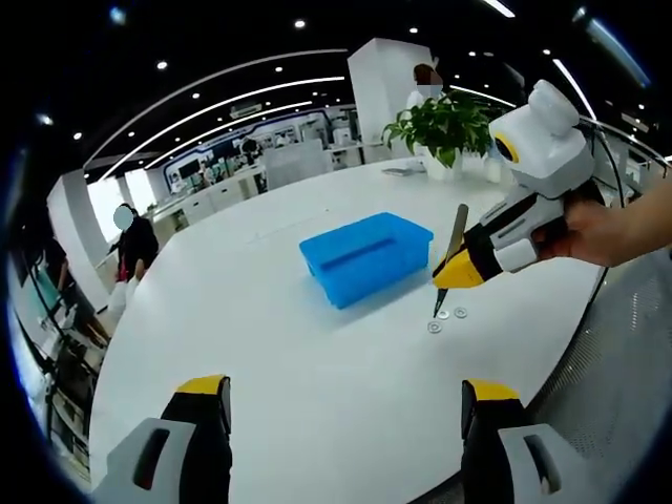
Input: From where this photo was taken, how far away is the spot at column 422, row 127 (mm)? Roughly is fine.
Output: 588
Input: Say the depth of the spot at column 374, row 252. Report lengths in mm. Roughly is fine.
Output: 374
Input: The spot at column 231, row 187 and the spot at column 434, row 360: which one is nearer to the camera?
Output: spot at column 434, row 360
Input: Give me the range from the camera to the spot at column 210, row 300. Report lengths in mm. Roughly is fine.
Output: 351
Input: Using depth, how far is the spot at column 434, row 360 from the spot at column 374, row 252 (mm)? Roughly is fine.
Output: 216
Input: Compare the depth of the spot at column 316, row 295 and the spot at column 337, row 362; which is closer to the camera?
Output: spot at column 337, row 362
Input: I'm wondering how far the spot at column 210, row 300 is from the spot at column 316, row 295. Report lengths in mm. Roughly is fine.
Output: 212
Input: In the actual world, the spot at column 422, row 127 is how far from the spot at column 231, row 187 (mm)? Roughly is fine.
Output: 2352
